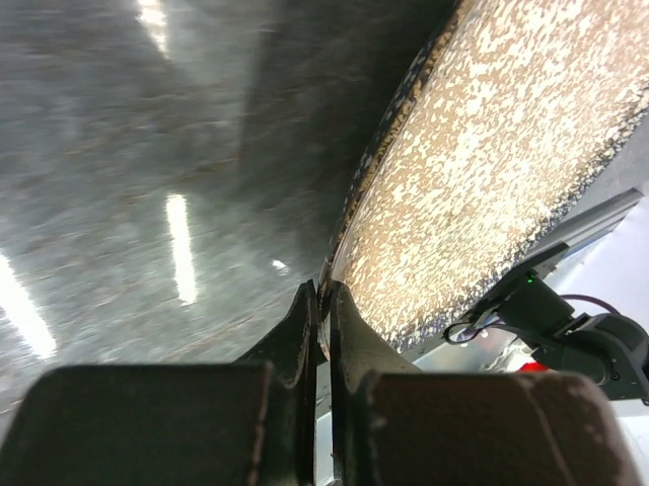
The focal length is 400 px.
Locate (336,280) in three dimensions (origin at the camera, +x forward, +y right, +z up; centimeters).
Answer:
(14.5, 0.2, -1.3)

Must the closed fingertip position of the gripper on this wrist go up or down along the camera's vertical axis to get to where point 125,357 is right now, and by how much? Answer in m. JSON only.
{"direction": "down", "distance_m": 0.029}

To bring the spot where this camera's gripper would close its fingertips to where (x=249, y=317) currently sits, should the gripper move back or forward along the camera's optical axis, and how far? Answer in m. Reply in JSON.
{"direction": "forward", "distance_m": 0.048}

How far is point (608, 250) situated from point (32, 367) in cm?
75.5

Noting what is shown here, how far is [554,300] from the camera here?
41.7 cm

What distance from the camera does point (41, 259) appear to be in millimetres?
113

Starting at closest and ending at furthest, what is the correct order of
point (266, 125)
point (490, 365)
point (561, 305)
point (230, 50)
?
1. point (230, 50)
2. point (266, 125)
3. point (561, 305)
4. point (490, 365)

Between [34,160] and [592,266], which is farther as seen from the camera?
[592,266]

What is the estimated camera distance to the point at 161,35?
9.2 centimetres

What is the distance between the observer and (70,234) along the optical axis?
0.11m

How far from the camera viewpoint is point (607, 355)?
1.190 feet

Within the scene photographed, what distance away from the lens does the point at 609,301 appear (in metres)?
0.67

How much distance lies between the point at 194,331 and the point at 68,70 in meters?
0.12

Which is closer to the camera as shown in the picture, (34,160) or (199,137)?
(34,160)

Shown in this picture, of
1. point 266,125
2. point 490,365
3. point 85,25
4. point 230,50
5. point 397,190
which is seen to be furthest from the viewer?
point 490,365

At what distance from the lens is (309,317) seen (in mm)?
109

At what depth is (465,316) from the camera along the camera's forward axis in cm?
43.5

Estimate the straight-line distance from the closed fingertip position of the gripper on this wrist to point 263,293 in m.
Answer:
0.05

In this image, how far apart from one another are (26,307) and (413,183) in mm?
140

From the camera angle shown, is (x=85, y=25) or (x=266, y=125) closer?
(x=85, y=25)

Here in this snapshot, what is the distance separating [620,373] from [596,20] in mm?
315

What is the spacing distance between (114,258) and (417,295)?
0.17 metres

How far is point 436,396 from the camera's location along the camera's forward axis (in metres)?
0.03

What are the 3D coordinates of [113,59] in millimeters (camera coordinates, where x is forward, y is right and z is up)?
(89, -49, 42)

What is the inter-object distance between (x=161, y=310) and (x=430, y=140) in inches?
4.88

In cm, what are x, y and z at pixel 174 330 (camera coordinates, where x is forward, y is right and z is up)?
(17.1, -6.7, -3.7)

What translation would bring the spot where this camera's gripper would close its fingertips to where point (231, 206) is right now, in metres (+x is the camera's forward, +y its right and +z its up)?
(-0.009, -0.033, 0.032)
